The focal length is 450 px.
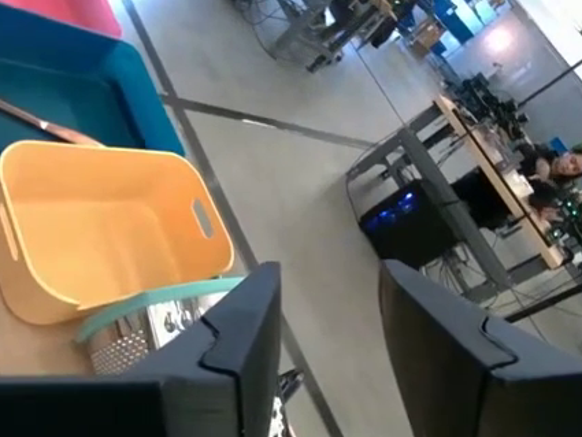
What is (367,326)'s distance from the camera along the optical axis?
231.7 cm

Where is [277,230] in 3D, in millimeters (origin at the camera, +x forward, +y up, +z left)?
(2216, -59, 67)

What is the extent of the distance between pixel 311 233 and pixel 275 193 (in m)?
0.29

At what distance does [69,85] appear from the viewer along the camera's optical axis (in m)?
0.54

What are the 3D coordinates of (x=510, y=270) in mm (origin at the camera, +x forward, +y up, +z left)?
(2808, -329, -1391)

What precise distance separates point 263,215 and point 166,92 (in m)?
0.77

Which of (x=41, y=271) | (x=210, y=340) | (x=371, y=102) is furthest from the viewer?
(x=371, y=102)

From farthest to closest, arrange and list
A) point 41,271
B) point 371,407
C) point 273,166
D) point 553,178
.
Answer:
point 553,178 → point 273,166 → point 371,407 → point 41,271

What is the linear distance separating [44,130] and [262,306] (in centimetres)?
48.1

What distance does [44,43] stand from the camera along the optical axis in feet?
1.61

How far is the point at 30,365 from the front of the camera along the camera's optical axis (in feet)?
1.14

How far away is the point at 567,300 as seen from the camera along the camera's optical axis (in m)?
2.81

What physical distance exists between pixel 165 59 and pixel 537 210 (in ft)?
7.61

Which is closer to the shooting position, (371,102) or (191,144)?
(191,144)

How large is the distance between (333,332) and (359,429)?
16.73 inches

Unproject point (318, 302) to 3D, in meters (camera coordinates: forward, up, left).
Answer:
(2.144, -0.398, -0.131)

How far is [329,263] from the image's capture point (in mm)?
2385

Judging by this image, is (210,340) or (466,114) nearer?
(210,340)

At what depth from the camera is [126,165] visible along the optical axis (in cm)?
44.7

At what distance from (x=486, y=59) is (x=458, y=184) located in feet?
4.46

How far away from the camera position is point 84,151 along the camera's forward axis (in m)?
0.40

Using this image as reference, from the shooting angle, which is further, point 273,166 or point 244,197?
point 273,166

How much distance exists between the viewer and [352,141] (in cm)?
358.1
